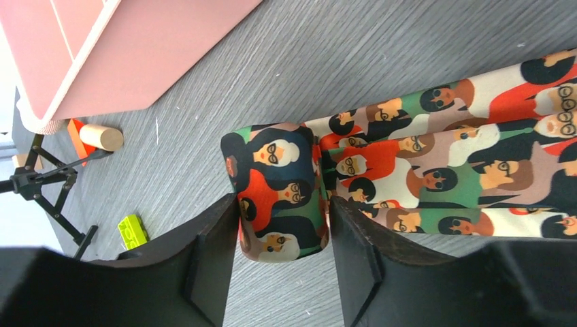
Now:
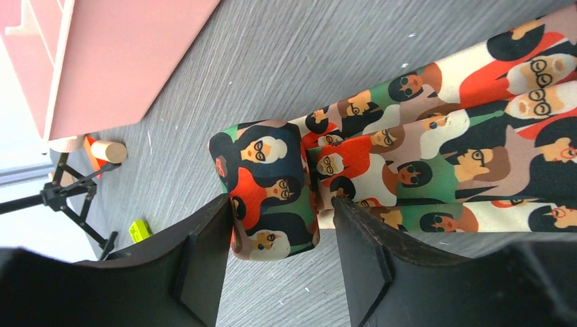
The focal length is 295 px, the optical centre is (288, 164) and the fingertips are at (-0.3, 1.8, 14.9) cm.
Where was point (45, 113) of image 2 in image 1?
[55, 91]
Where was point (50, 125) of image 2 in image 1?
[58, 104]
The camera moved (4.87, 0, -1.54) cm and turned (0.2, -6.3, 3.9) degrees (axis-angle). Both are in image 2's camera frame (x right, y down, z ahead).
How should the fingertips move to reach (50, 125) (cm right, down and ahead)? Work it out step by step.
Same point in image 1: (58, 104)
Lens distortion: small
With the camera's turn undone = (58, 104) rotated by (-0.2, 6.3, -3.9) degrees = (103, 123)
Disparity in x = 103 - 50 = 53 px
Pixels from centre = 103 - 288 = -185 px
Depth = (focal length × move right - pixels from centre × move ahead) / disparity = (295 × 4.87 - (-185) × (-1.54)) / 53 = (1436.65 - 284.9) / 53 = 1151.75 / 53 = 21.7 cm
Right of the camera ≈ -17.7 cm
Down from the camera ≈ -2.9 cm
From the fingertips = (right, down, depth) - fingertips = (-17.7, -2.9, 21.7) - (-0.3, 1.8, 14.9) = (-17.4, -4.7, 6.8) cm
Would the fingertips close on that exact spot? no
